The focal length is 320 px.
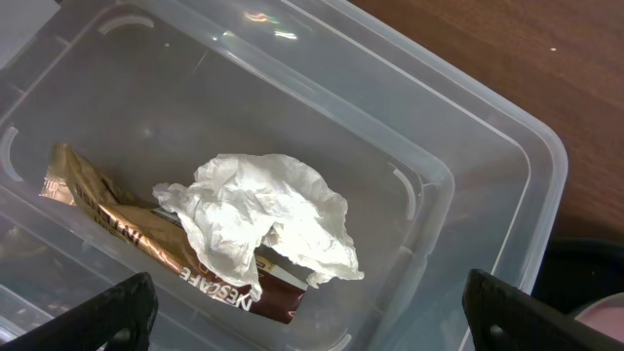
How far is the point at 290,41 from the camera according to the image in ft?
0.67

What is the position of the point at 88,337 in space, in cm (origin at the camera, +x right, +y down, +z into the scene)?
(-4.8, 3.5, 6.7)

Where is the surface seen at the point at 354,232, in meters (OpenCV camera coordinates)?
(0.030, 0.041, 0.231)

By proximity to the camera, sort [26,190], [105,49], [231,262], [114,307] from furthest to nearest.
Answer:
[105,49] > [26,190] > [231,262] > [114,307]

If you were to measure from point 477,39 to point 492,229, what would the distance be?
0.20m

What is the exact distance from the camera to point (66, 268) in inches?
8.06

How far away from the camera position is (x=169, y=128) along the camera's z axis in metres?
0.23

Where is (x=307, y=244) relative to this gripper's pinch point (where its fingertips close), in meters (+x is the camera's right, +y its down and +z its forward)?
(-0.002, 0.005, 0.087)

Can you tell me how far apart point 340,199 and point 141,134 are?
15.1 centimetres

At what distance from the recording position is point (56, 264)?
20.5 centimetres

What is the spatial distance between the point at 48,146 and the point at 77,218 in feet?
0.18

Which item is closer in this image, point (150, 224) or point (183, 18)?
point (150, 224)

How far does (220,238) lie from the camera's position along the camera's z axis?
0.611ft

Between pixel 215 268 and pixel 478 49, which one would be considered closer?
pixel 215 268

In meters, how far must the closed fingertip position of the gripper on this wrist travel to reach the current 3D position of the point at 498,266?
0.10

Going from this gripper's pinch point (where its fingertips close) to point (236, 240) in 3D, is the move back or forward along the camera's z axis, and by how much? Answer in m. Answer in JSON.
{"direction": "forward", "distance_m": 0.089}

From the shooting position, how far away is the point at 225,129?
23.5 centimetres

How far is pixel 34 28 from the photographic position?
21.1 cm

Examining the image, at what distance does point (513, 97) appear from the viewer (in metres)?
0.28

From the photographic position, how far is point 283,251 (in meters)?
0.19

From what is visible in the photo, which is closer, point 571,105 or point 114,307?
point 114,307

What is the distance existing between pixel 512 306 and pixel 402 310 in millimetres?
160

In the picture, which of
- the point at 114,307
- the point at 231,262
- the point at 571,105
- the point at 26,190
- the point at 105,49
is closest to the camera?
the point at 114,307

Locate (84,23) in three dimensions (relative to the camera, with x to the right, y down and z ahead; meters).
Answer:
(-0.173, -0.115, 0.236)

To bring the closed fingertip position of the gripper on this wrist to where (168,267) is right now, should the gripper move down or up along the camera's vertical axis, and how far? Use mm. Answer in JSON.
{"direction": "down", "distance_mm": 21}

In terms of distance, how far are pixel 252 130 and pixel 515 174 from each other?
17.2 cm

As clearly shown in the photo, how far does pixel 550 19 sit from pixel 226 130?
12.60 inches
